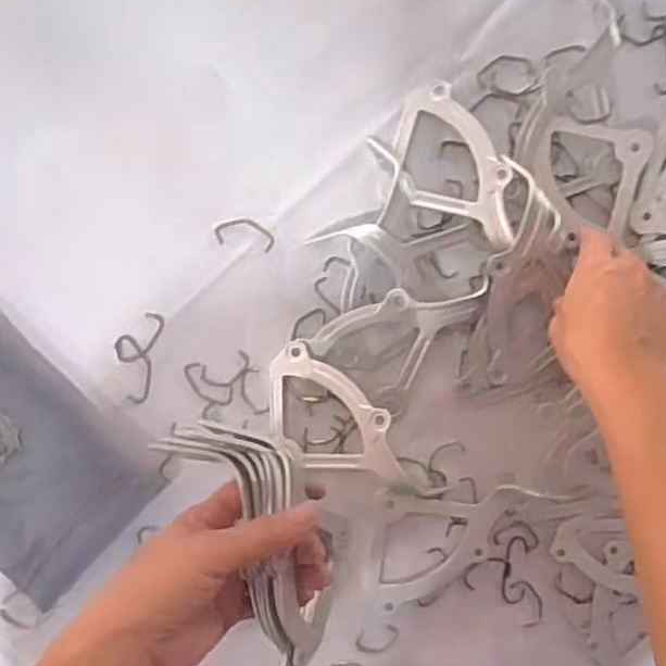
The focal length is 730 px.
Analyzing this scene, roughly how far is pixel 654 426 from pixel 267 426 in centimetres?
25.2

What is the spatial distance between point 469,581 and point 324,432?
0.496 ft

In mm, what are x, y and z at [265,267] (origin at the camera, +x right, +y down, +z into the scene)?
(-45, -41, 513)

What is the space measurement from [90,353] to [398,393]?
209 millimetres

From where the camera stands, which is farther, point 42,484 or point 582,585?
point 582,585

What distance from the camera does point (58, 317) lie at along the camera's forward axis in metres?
0.50

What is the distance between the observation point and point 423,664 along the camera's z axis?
1.626 feet

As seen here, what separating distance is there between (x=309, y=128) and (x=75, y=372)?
0.23 m

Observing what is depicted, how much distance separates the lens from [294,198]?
0.52m

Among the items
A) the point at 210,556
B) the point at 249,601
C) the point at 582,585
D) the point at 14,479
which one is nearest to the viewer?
the point at 210,556

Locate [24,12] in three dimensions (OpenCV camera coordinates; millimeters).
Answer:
(-202, -206, 529)

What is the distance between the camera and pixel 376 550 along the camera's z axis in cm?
50.2

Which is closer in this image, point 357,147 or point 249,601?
point 249,601

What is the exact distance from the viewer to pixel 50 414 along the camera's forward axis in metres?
0.47

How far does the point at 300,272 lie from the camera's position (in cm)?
51.5

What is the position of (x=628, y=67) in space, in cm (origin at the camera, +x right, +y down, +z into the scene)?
(21.3, -18.6, 55.0)

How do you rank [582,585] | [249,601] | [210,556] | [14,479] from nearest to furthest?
1. [210,556]
2. [249,601]
3. [14,479]
4. [582,585]

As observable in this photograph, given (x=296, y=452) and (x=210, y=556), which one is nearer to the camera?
(x=210, y=556)

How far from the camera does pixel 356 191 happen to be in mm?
525

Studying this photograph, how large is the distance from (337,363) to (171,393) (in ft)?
0.38

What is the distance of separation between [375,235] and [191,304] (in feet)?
0.43

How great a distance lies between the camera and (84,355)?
19.54 inches

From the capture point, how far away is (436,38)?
0.53 metres
